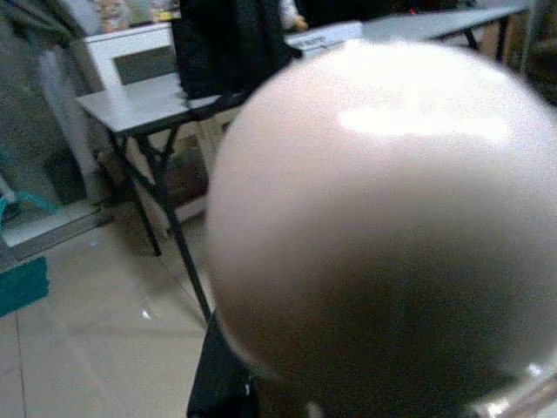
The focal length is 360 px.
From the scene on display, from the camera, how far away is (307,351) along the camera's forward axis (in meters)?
0.058

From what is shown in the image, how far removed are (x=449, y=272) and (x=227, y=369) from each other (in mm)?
47

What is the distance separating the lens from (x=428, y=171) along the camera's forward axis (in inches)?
1.88

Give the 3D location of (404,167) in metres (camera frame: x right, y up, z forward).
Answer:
(0.017, 0.006, 0.048)

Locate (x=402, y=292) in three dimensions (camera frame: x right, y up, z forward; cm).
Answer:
(1.7, -1.2, 5.0)

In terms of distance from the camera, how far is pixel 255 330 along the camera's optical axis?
6.2 cm

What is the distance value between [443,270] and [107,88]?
4.293 feet

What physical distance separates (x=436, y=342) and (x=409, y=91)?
0.126 ft

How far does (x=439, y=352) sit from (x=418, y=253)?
0.019 m

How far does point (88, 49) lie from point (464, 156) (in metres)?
1.361

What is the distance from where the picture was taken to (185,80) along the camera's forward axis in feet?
2.576

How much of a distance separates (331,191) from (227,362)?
45mm

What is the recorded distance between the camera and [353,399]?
0.211 feet

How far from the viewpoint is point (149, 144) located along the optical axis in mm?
772

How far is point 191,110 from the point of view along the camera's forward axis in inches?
29.21

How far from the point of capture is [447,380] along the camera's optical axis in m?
0.059

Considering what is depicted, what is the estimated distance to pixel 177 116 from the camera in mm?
738

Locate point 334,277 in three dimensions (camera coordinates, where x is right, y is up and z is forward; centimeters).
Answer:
(0.8, -1.0, 5.1)
